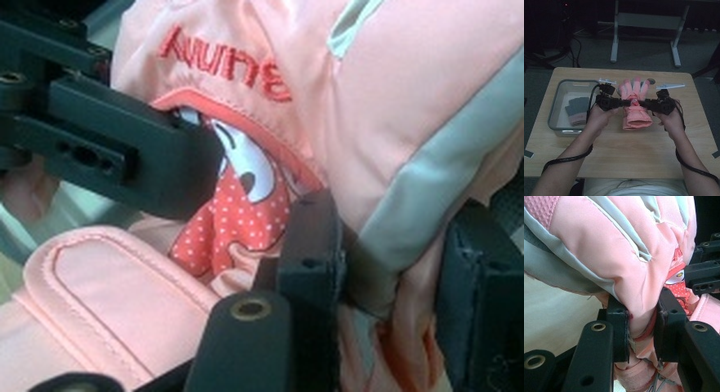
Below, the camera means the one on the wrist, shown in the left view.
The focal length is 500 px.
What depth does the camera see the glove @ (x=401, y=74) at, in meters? 0.075m.
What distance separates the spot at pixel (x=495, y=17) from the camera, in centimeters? 6.5cm.
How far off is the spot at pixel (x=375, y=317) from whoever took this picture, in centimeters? 9.4cm.
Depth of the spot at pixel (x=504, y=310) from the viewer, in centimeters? 6.9cm.
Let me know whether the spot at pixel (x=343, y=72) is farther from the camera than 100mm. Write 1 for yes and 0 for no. 0
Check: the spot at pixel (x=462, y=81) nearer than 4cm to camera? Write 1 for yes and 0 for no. 0
